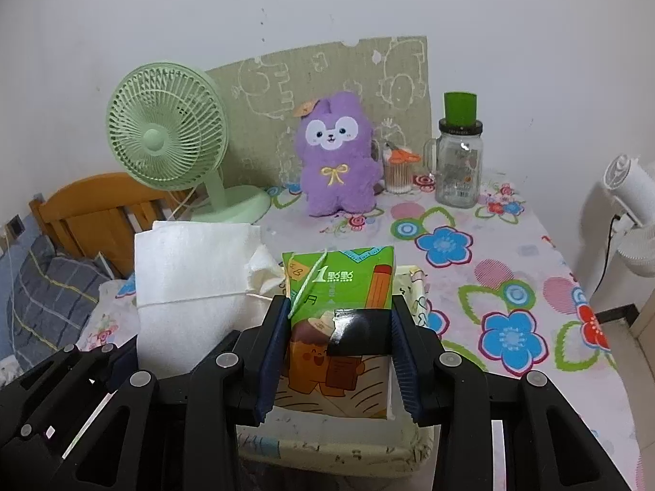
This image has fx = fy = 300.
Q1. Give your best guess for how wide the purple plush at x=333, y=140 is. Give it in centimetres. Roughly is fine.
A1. 12 centimetres

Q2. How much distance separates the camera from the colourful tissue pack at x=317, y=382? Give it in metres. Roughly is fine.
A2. 0.10 metres

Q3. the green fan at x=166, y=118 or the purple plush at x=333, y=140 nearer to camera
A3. The green fan

